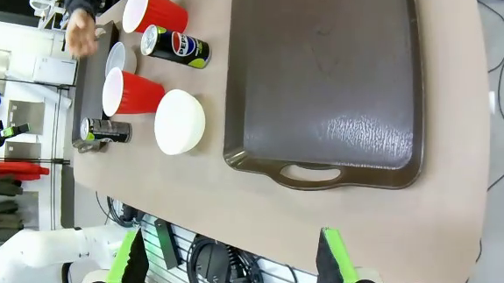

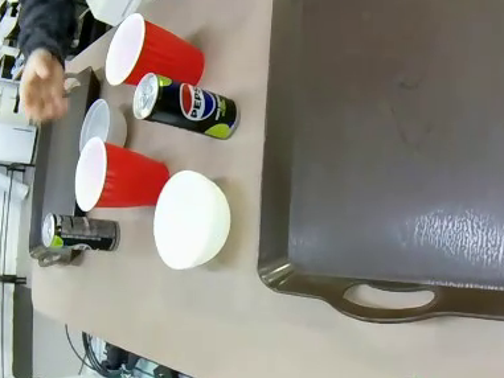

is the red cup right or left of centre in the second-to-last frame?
left
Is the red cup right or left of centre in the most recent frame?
left
